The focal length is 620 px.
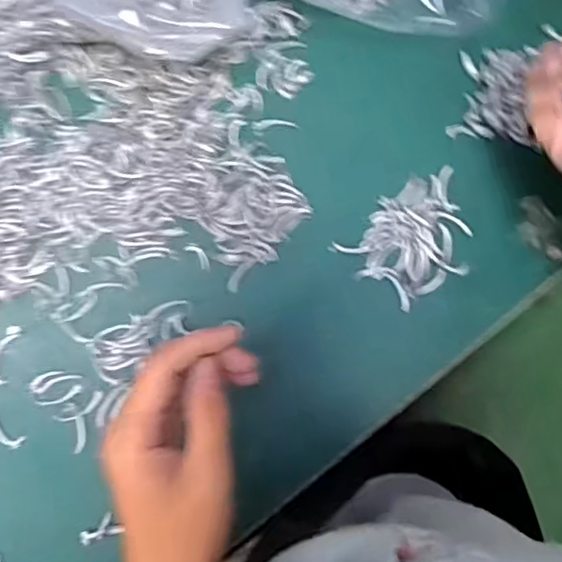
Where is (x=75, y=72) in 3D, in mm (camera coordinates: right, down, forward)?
(-144, -150, 424)

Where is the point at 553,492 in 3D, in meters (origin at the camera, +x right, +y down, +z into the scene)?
(0.475, 0.354, 1.121)

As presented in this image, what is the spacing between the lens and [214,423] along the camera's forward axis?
0.978 feet

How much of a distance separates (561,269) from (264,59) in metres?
0.25

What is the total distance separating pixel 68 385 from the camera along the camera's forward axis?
403mm

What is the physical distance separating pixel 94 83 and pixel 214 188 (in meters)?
0.12

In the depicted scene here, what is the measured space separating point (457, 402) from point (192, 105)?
81.3cm

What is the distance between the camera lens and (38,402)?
39.9cm

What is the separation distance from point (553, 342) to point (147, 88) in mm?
913

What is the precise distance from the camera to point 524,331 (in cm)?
109.1

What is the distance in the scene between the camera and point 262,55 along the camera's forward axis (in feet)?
1.41

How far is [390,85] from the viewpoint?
0.43m

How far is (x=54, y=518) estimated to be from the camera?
0.39 m

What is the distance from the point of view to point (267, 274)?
41.5 centimetres

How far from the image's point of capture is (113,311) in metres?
0.41

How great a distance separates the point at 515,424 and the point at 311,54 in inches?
34.60

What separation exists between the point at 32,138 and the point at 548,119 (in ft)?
1.09

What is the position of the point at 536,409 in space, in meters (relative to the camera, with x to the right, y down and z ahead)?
(0.448, 0.212, 1.113)
